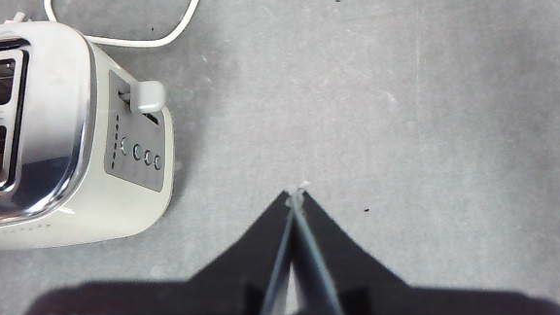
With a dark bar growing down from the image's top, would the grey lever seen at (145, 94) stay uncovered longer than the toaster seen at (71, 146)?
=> No.
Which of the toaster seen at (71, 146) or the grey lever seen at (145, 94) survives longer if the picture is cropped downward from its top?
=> The toaster.
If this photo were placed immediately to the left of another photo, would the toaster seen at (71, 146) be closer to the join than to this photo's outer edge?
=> No.
